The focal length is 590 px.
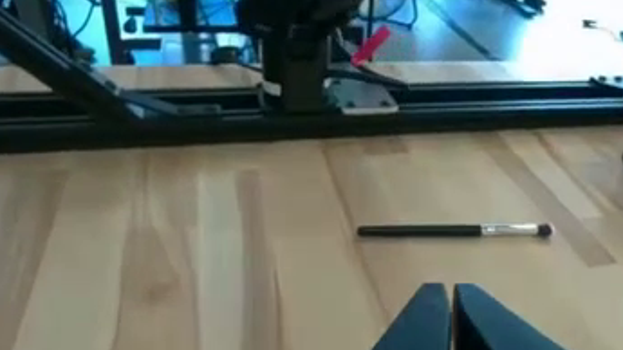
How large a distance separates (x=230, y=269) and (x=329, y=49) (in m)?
0.218

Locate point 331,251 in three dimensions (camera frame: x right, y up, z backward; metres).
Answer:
(0.013, -0.048, -0.370)

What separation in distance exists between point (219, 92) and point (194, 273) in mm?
220

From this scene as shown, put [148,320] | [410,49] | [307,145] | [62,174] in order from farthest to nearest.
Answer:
[410,49]
[307,145]
[62,174]
[148,320]

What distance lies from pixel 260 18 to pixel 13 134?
198 mm

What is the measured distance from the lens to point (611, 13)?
3914mm

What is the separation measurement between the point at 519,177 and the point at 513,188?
0.019m

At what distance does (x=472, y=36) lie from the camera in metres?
3.380

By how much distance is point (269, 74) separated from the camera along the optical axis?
49.5 cm

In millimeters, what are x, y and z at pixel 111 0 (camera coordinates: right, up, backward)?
(-711, 628, -2309)

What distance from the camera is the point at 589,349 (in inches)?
11.52

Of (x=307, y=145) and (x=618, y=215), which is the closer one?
(x=618, y=215)

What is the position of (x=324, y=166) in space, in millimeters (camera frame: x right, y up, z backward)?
(11, 6, -463)

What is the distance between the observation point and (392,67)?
0.626m

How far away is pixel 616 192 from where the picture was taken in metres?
0.435

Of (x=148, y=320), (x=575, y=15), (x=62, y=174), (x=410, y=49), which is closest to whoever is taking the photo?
(x=148, y=320)

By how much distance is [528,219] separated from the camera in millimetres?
401

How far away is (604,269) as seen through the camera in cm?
35.1

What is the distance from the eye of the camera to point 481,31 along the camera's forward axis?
137.73 inches

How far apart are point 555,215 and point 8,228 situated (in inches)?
14.19

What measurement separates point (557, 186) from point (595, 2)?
167.94 inches

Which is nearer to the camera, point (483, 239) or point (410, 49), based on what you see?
point (483, 239)
